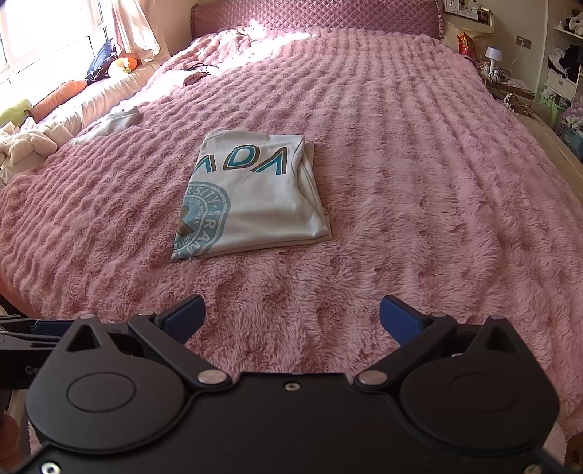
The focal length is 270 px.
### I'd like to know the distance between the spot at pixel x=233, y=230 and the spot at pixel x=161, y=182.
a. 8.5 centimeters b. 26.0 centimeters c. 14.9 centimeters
b. 26.0 centimeters

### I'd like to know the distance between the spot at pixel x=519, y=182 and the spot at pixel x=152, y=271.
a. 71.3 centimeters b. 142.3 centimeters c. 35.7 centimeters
a. 71.3 centimeters

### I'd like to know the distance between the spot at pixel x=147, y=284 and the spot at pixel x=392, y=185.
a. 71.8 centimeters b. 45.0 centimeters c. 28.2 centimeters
b. 45.0 centimeters

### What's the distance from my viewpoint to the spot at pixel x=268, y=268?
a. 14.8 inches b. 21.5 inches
a. 14.8 inches

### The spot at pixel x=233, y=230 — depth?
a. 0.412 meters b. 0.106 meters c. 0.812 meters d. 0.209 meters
a. 0.412 meters

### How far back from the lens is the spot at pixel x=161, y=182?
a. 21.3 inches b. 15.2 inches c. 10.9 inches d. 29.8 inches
a. 21.3 inches

